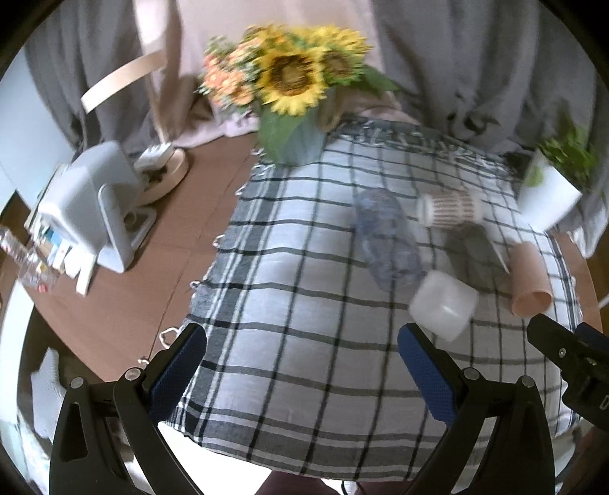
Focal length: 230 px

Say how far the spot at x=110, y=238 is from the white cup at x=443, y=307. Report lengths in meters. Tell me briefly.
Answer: About 0.453m, straight-line.
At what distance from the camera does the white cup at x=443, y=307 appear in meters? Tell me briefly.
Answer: 0.206m.
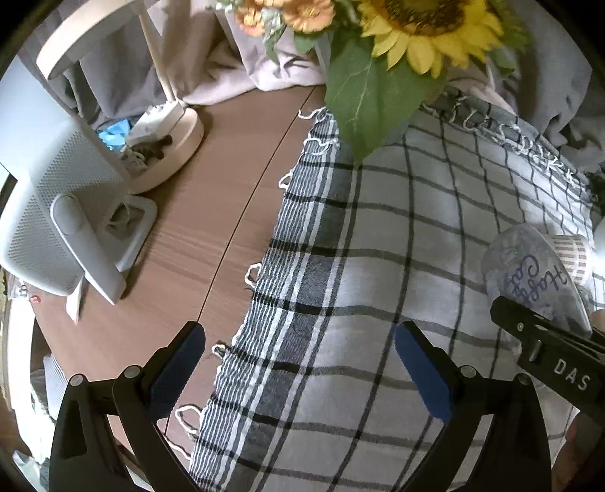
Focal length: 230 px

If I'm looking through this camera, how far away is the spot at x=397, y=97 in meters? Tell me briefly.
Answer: 0.108m from the camera.
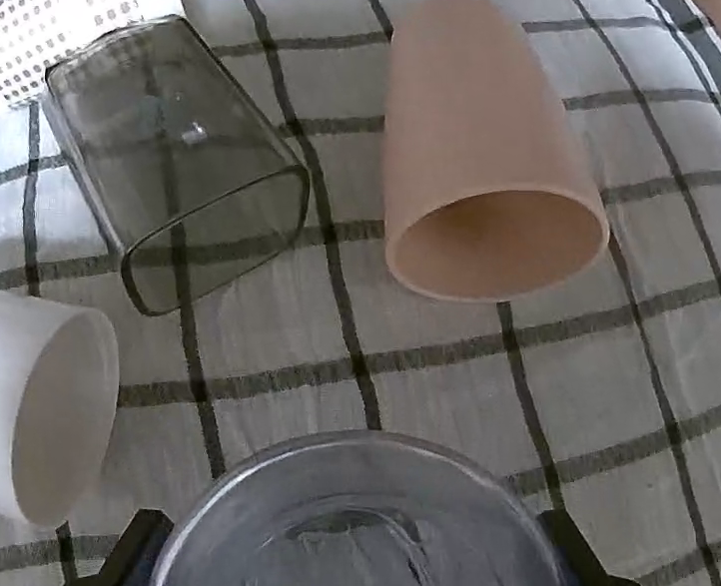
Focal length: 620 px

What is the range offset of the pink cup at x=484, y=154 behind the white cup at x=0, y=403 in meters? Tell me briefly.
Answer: The pink cup at x=484, y=154 is farther by 0.043m.
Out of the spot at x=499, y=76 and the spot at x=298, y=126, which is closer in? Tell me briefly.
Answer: Closer: the spot at x=499, y=76
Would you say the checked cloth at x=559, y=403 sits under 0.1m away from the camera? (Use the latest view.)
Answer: No
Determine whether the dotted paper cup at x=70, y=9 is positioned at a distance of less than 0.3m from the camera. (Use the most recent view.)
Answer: Yes
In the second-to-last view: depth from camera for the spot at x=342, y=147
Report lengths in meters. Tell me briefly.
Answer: 0.260m or so.
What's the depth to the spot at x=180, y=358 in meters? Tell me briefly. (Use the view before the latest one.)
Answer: 0.078m, roughly.
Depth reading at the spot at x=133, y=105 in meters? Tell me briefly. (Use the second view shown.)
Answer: Its depth is about 0.368m.
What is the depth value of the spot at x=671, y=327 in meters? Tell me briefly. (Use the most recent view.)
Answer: Depth: 0.241m.
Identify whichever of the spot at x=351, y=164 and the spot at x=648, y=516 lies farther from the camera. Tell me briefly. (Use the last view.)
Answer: The spot at x=351, y=164 is further.
